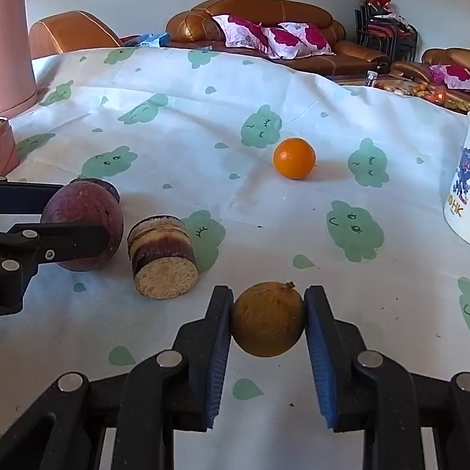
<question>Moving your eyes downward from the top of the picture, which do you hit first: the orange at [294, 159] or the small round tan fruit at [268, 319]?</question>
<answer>The orange</answer>
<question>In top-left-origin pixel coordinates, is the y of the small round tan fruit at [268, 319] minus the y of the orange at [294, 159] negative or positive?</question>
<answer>Positive</answer>
